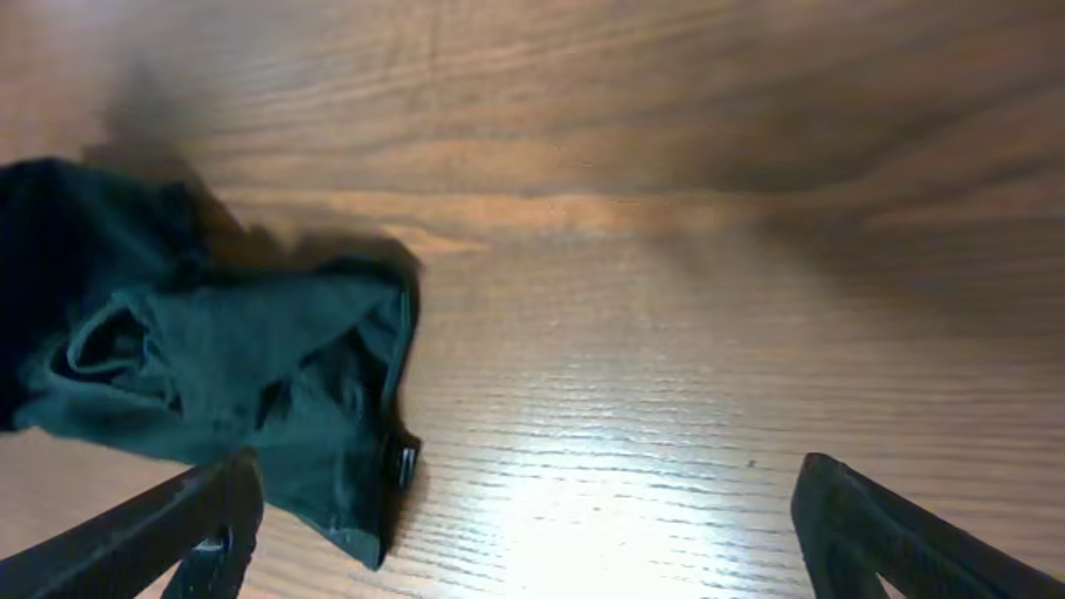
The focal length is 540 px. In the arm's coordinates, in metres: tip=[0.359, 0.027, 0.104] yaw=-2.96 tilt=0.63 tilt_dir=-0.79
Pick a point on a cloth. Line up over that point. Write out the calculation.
Cloth: at (178, 358)
Where the gripper would land: (644, 414)
Gap right in the picture ≈ -0.219 m
Gap up in the picture ≈ 0.017 m
Picture right, in the arm's axes = (cos(yaw), sin(yaw)) = (cos(-2.96), sin(-2.96)) = (-0.984, -0.181)
Picture up, in the arm's axes = (-sin(yaw), cos(yaw)) = (0.181, -0.984)
Move = gap right × picture right + gap up × picture up = -0.219 × (-0.984, -0.181) + 0.017 × (0.181, -0.984) = (0.219, 0.023) m
Goal = tip + move = (0.359, 0.027) + (0.219, 0.023) = (0.578, 0.050) m
Distance to move = √(0.219² + 0.023²) = 0.220 m
Already lined up (within 0.02 m)? 0.220 ≥ 0.02, so no
